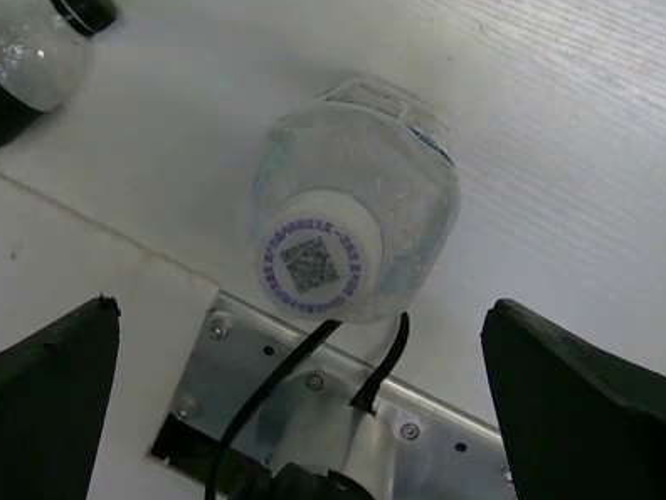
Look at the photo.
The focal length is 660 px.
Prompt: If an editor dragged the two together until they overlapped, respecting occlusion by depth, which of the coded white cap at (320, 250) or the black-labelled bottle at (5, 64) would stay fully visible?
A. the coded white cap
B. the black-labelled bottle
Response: A.

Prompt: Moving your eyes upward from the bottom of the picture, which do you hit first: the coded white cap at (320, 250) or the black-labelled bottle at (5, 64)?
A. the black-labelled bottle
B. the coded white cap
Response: B.

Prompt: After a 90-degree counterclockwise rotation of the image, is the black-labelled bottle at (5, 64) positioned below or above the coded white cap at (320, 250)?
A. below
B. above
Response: A.

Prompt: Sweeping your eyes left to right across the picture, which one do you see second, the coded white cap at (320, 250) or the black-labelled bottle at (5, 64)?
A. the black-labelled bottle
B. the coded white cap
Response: B.

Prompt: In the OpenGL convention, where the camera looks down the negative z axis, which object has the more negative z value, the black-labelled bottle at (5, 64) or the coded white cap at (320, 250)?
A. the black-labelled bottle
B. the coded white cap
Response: A.

